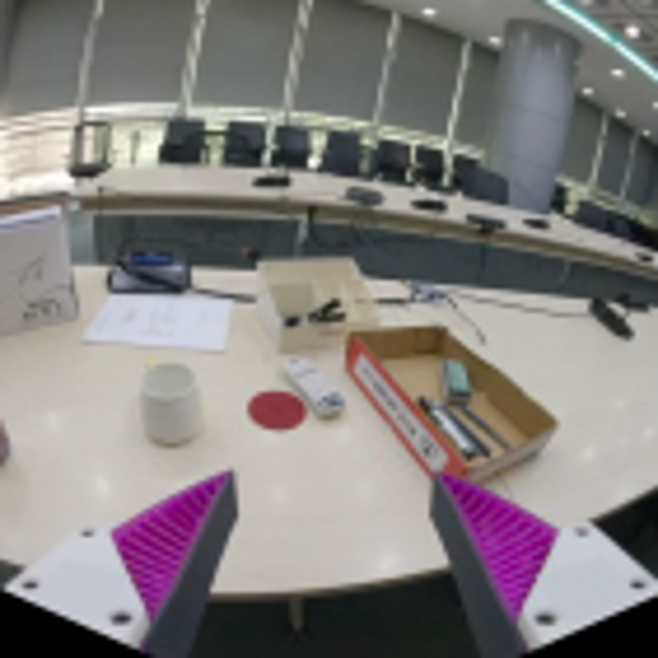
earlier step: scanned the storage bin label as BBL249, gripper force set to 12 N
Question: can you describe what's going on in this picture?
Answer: a gripper with two magenta-ridged fingers is facing a pale table in what looks like a conference room. on the table there's a whitish cup, a red disc, a white remote-like device, some paper and a couple of open boxes with small items inside. behind it there's another long curved table with a row of dark chairs, window blinds and a big round column.

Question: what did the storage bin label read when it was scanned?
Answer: BBL249

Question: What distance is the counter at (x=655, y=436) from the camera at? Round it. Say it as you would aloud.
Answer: Sixty-seven centimetres.

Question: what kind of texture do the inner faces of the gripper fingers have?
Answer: ridged, with parallel lines

